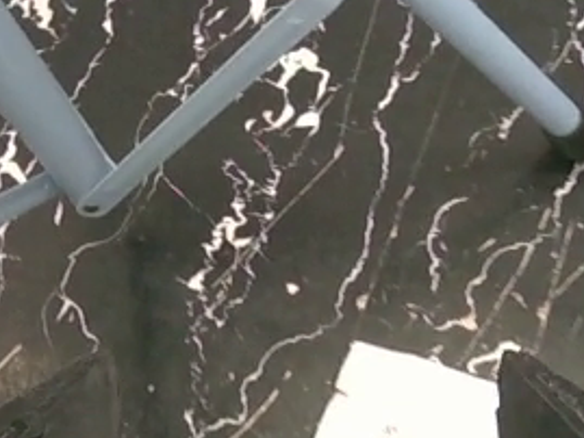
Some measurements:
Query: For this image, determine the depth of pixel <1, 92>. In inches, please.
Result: Looks like 9.2 in.
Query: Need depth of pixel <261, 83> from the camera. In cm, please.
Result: I'd estimate 36.3 cm.
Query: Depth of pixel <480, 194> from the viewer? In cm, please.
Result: Approximately 32.7 cm.
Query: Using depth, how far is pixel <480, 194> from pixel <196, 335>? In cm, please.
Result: Best guess: 12.1 cm.
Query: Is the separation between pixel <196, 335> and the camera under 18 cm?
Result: No.
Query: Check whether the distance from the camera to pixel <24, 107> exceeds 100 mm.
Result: Yes.
